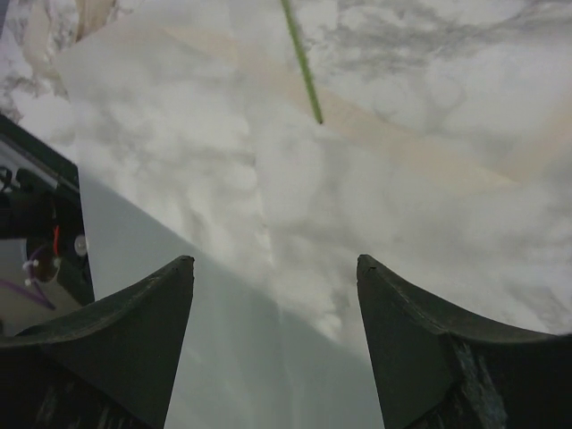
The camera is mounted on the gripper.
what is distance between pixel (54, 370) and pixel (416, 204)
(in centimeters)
My estimate is 26.3 cm.
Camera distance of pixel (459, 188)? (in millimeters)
Roughly 264 mm.
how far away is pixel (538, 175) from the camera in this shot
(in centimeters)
Somewhere near 24.1 cm.
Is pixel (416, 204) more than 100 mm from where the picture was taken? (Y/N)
Y.
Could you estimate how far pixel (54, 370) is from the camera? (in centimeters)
Maybe 6.1 cm.
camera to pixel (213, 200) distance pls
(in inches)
Somewhere near 14.5 in.
